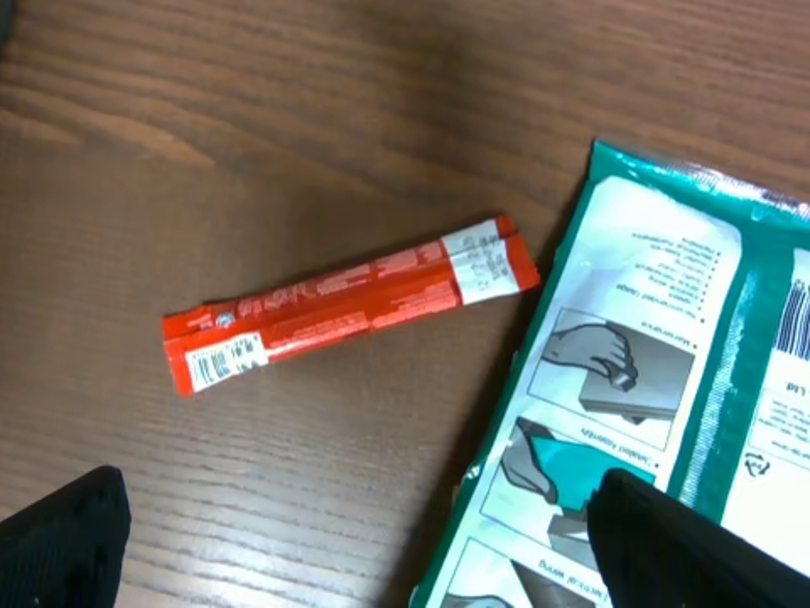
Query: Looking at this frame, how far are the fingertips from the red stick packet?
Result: My estimate: 13.4 centimetres.
